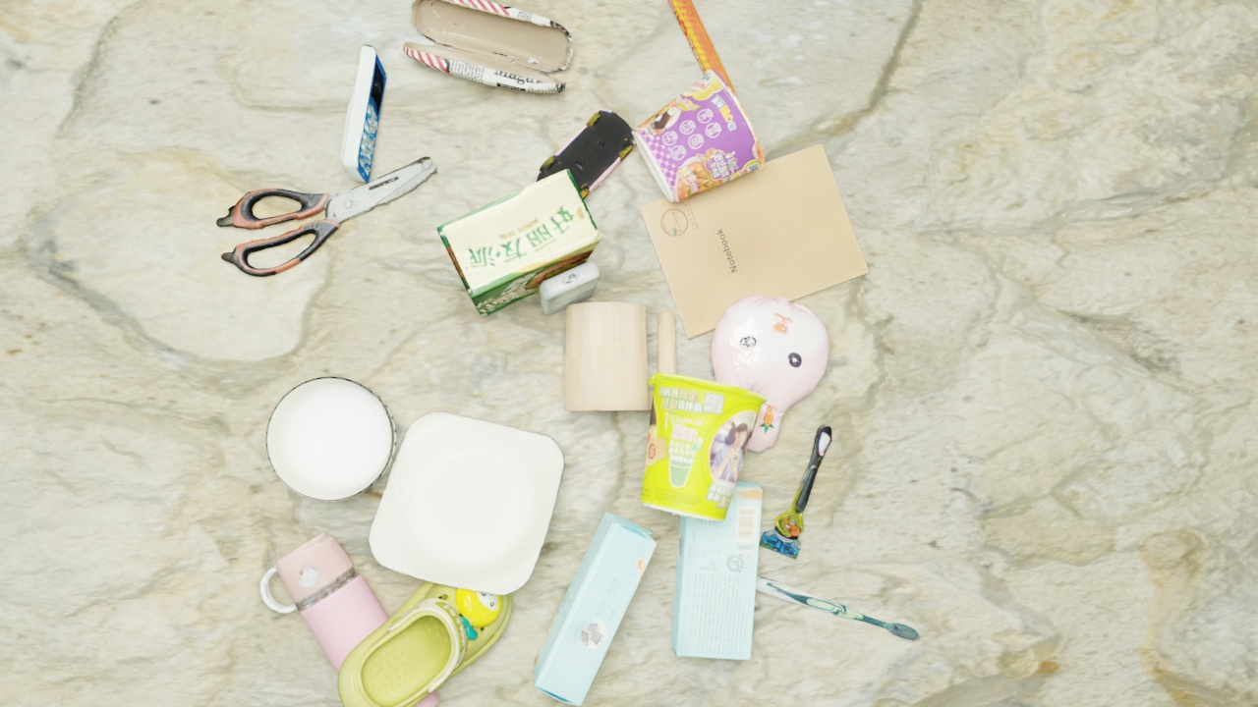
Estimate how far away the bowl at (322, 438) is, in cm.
86.2
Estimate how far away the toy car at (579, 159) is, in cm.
91.3
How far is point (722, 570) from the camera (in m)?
0.878
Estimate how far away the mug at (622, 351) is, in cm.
89.3
